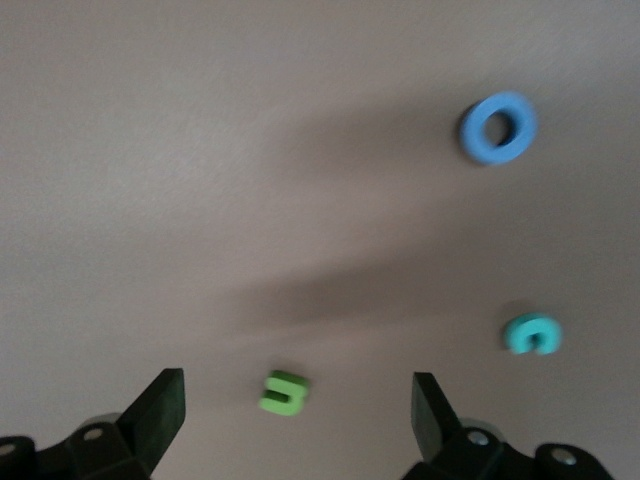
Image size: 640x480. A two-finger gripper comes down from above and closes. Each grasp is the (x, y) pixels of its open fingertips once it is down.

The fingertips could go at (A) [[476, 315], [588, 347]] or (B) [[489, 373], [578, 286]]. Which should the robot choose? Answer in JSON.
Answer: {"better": "A", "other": "slips"}

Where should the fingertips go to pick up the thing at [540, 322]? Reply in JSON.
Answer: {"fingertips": [[479, 332], [583, 332]]}

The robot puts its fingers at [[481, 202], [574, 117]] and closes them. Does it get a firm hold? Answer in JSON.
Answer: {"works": false, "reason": "slips"}

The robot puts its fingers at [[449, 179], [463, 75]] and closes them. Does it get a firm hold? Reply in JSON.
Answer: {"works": false, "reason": "slips"}

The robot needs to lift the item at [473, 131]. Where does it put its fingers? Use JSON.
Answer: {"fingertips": [[493, 184], [495, 72]]}

